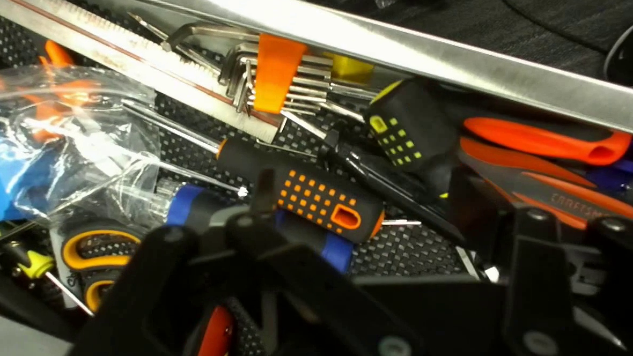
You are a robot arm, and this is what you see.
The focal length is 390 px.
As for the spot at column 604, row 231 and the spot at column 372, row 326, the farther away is the spot at column 604, row 231.
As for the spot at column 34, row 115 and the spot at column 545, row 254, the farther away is the spot at column 34, row 115.
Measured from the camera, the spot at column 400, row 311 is 3.3 in away.
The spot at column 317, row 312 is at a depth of 2.9 in.
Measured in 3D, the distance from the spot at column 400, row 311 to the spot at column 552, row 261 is 1.5 in.
